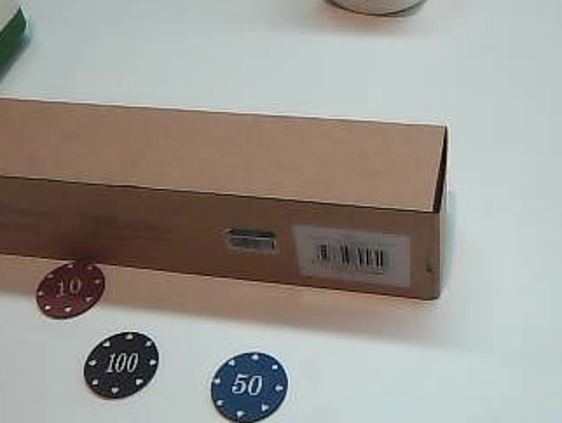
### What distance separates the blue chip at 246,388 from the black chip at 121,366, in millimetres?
69 millimetres

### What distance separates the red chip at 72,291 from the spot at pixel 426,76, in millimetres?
275 millimetres

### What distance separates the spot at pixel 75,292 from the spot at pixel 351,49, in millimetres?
266 millimetres

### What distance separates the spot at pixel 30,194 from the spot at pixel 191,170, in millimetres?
93 millimetres

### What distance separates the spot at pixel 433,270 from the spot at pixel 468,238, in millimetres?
53 millimetres

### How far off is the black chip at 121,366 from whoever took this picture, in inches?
16.3 inches

